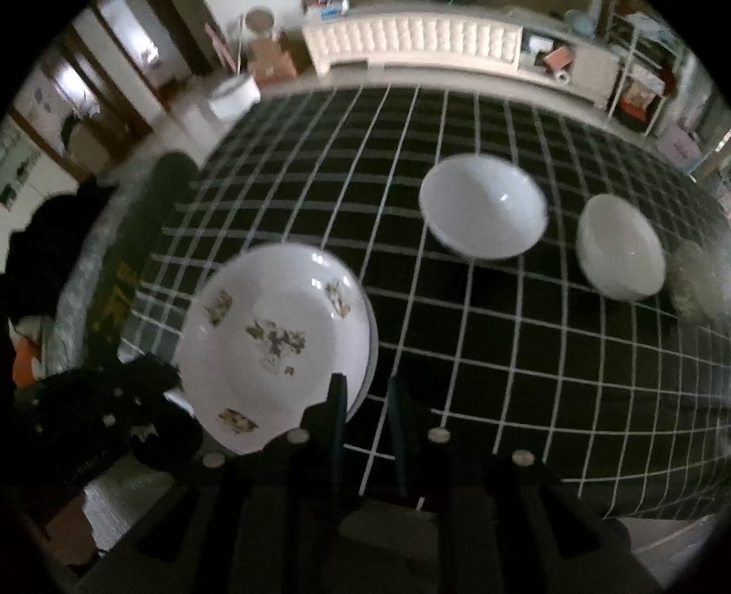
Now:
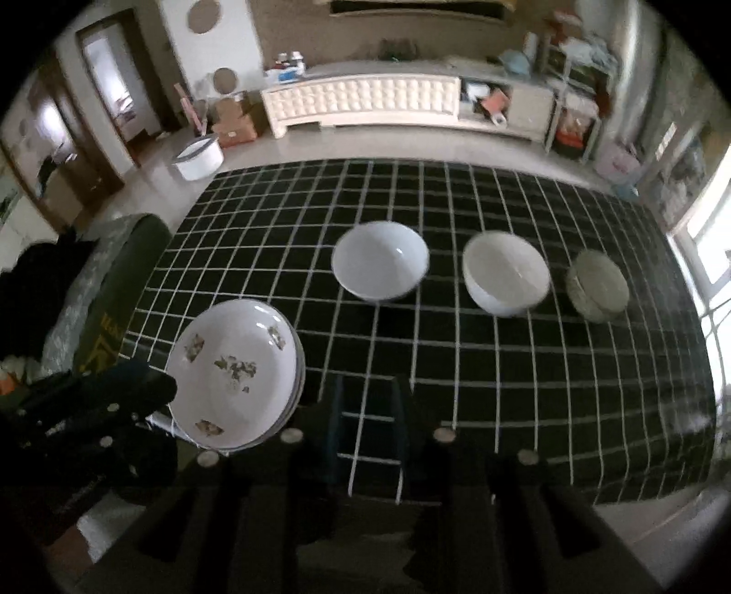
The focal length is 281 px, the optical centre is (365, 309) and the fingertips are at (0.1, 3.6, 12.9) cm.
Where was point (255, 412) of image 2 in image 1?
[301, 403]
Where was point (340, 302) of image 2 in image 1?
[421, 255]
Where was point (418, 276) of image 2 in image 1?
[533, 233]
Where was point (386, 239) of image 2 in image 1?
[488, 180]
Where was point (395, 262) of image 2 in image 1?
[500, 212]
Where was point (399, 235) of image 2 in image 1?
[504, 177]
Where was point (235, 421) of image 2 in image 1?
[274, 414]
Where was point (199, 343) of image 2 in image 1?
[226, 303]
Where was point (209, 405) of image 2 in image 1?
[236, 390]
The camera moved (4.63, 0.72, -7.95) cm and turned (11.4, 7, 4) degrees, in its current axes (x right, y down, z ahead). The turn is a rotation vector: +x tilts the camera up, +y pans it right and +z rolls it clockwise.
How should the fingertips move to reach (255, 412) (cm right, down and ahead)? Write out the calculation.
Same point in image 1: (301, 403)
Lens distortion: too large to triangulate
Depth ≈ 25.8 cm
Right of the camera ≈ -11.3 cm
Down from the camera ≈ 10.5 cm
Offset = (right, down, depth) - fingertips = (-11.3, 10.5, 25.8) - (0.1, 3.6, 12.9) = (-11.4, 6.9, 12.9) cm
Between the fingers? no
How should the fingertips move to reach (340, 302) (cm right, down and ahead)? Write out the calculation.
Same point in image 1: (421, 255)
Lens distortion: small
Without the rotation = (421, 255) rotated by (-11.4, -7, -4) degrees = (383, 310)
Shift in x = 383 - 340 = 43 px
Pixels from centre = 383 - 365 = 18 px
Depth = (focal length × move right - pixels from centre × move ahead) / shift = (281 × 4.63 - 18 × (-7.95)) / 43 = (1301.03 - (-143.1)) / 43 = 1444.13 / 43 = 33.6 cm
Right of the camera = (x - centre x) × depth / focal length = (340 - 365) × 33.6 / 281 = -3.0 cm
Down from the camera = (y - centre y) × depth / focal length = (302 - 309) × 33.6 / 281 = -0.8 cm
Offset = (right, down, depth) - fingertips = (-3.0, -0.8, 33.6) - (0.1, 3.6, 12.9) = (-3.1, -4.4, 20.7) cm
Between the fingers? no
